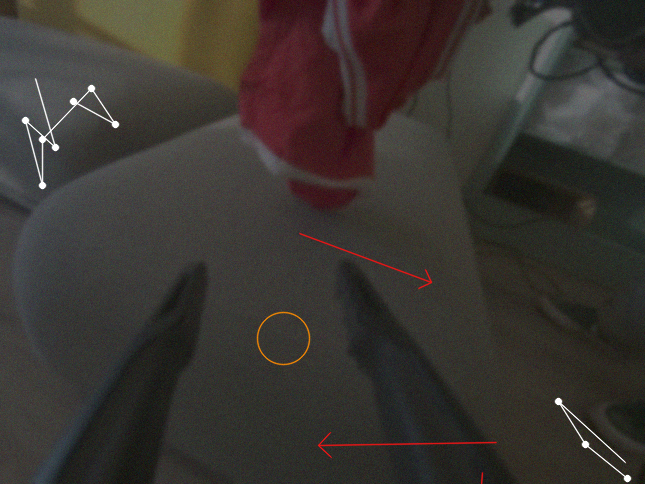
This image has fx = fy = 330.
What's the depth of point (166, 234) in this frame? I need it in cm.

31.7 cm

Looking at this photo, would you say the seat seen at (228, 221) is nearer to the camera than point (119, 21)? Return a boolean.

true

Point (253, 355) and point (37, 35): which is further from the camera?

point (37, 35)

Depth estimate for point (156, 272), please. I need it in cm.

29.4 cm

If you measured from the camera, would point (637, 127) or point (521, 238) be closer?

point (637, 127)

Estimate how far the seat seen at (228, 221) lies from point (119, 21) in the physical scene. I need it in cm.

110.0 cm

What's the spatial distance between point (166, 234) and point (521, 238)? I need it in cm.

140.1 cm

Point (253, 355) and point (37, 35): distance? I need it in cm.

111.0 cm

